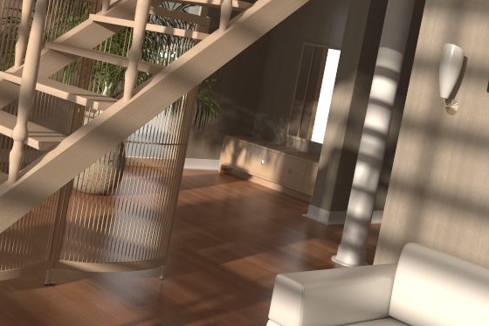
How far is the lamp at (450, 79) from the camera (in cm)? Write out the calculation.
Edge pixels: (455, 44), (447, 113)
Real span ≈ 35.4 cm
Apparent span = √((455 - 447)² + (113 - 44)²) = 69 px
Focal length ≈ 770 px
Depth = focal length · real span / apparent span = 770 · 35.4 / 69 = 395.0 cm
